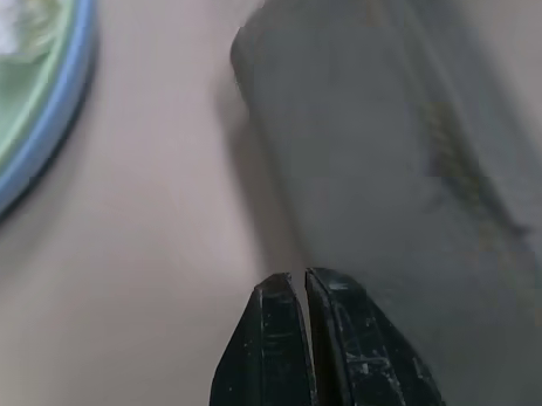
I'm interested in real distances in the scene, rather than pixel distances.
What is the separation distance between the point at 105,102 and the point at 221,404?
0.140 metres

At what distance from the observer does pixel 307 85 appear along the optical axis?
113 millimetres

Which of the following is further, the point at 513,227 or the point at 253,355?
the point at 513,227

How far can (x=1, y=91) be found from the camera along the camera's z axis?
0.175m

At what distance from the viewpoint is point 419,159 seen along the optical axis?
0.320ft

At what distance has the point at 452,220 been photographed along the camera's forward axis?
9.4 centimetres

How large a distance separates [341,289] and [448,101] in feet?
0.156

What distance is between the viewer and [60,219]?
16.4 cm

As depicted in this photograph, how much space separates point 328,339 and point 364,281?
0.029 meters

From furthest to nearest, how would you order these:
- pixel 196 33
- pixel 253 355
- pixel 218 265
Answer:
pixel 196 33
pixel 218 265
pixel 253 355

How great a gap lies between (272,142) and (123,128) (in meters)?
0.072

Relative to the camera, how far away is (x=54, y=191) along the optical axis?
0.167 m

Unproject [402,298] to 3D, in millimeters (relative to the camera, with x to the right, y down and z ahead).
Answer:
(26, 20, 94)

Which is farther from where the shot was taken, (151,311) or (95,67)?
(95,67)

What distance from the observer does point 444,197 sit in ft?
0.312

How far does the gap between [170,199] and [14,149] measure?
5.5 cm

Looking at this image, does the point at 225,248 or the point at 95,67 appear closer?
the point at 225,248

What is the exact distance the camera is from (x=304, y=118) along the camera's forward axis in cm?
11.1

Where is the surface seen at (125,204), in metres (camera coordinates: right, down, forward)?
(-0.051, 0.001, 0.159)

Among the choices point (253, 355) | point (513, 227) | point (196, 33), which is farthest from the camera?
point (196, 33)

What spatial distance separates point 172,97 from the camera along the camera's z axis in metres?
0.165

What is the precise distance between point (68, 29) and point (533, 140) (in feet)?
0.468

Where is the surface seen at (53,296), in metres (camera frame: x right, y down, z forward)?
(-0.077, 0.033, 0.157)
